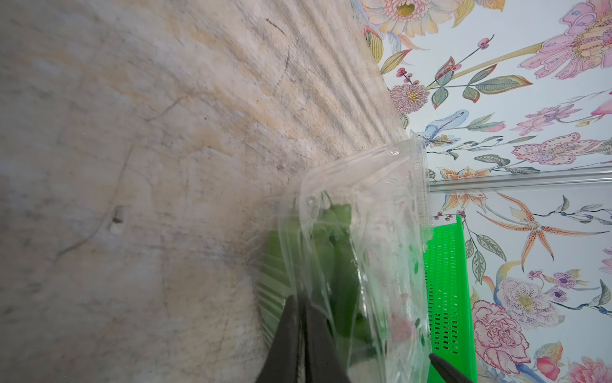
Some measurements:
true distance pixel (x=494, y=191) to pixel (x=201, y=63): 913 millimeters.
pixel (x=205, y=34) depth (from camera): 120 millimeters.
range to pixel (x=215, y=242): 116 millimeters.
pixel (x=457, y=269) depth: 401 millimeters.
